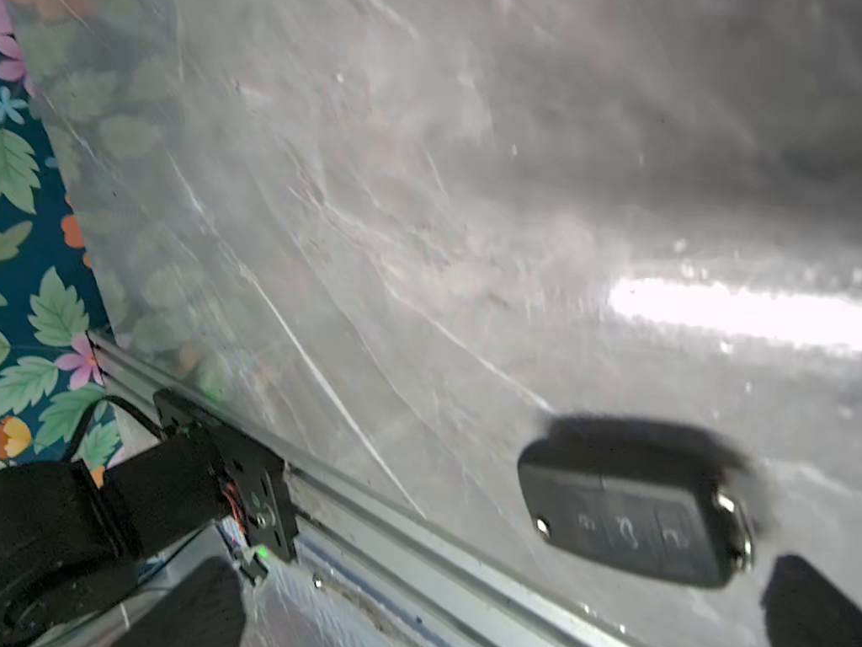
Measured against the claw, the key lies right.
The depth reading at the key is 14.9 cm.
